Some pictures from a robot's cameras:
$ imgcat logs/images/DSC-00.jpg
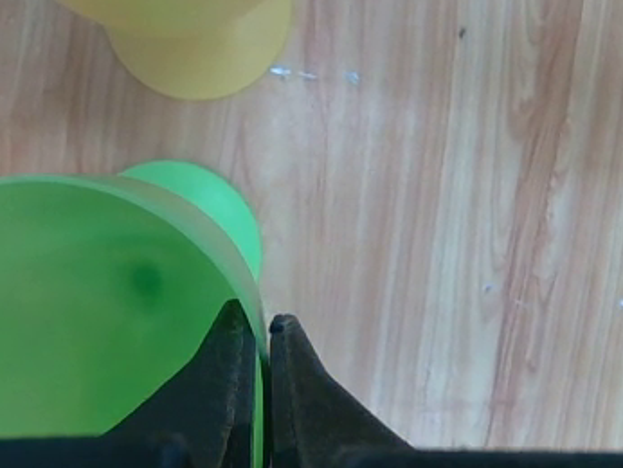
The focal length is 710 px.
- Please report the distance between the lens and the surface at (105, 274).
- Around 6.7 inches.
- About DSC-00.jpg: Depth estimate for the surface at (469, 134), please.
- Roughly 11.5 inches.
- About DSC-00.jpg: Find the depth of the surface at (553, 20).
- It's 11.5 inches away.
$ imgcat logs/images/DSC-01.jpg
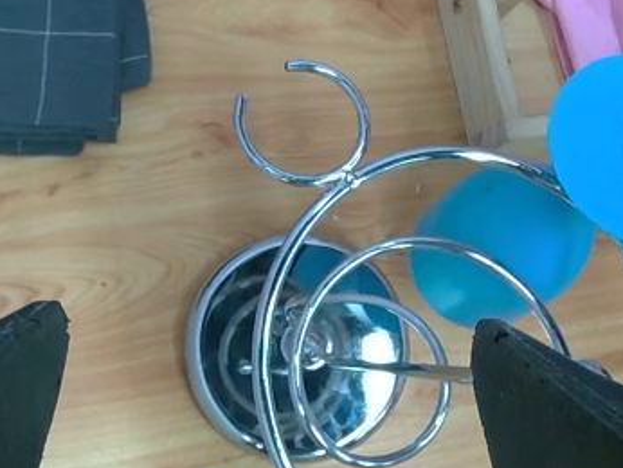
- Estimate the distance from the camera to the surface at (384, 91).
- 20.1 inches, roughly.
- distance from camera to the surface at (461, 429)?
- The depth is 18.9 inches.
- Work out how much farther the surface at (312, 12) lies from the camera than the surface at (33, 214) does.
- About 2.8 inches.
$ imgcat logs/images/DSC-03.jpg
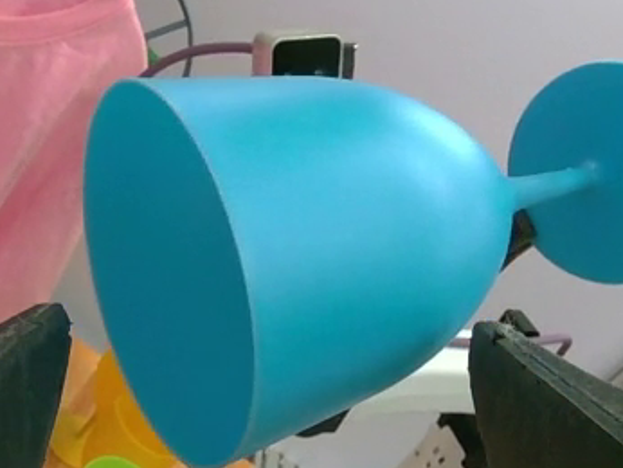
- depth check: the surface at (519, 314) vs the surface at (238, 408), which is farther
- I'd go with the surface at (519, 314).
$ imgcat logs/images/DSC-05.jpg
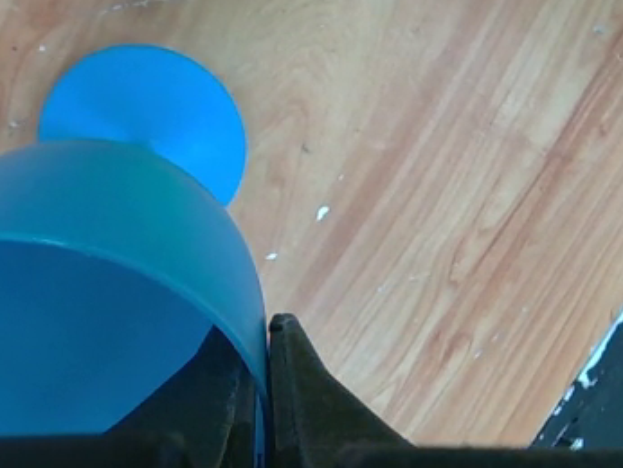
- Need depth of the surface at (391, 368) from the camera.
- Close to 11.8 inches.
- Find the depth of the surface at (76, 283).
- Estimated at 6.1 inches.
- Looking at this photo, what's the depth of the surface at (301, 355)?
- 4.5 inches from the camera.
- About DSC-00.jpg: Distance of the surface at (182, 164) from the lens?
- Roughly 10.9 inches.
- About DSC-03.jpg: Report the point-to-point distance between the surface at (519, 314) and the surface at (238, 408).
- roughly 21.1 inches
